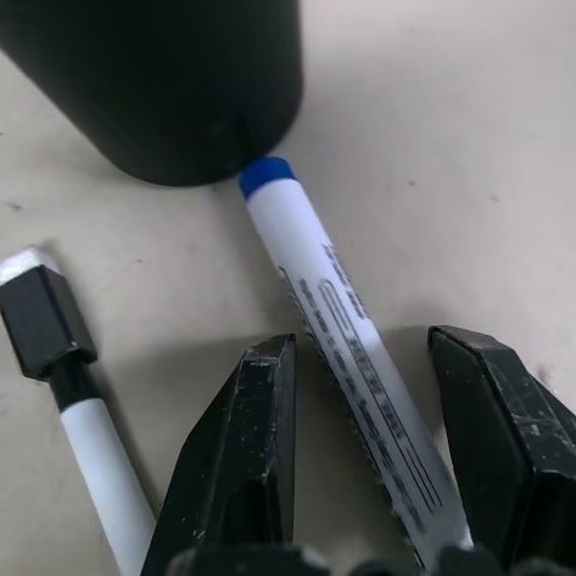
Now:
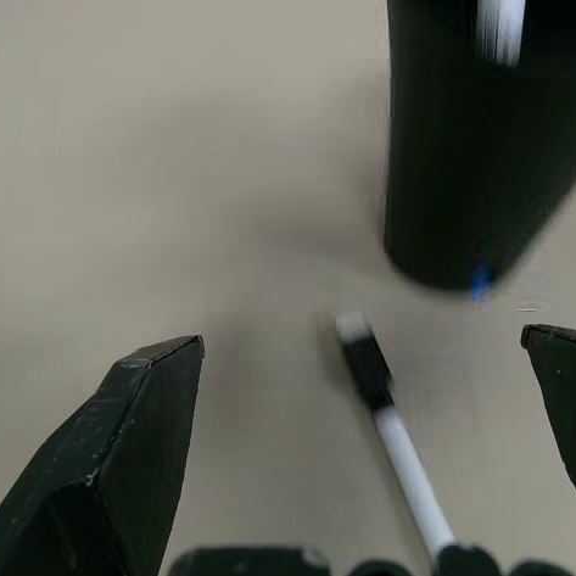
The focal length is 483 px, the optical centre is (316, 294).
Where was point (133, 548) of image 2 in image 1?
on the gripper
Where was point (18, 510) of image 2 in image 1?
on the gripper
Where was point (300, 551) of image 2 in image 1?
on the gripper
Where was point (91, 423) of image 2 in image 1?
on the gripper
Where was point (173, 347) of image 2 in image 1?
on the gripper
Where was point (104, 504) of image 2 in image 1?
on the gripper
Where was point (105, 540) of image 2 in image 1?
on the gripper
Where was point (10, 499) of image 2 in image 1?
on the gripper
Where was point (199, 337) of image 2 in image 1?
on the gripper
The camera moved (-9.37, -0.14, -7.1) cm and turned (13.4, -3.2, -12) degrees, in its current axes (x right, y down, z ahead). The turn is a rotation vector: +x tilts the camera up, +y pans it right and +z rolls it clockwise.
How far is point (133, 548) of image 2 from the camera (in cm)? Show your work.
Same point in image 1: it moves with the camera, so can't triangulate
Depth by eye ≈ 6.5 cm
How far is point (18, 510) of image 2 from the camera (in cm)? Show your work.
Same point in image 1: it moves with the camera, so can't triangulate
Depth by eye ≈ 5.5 cm
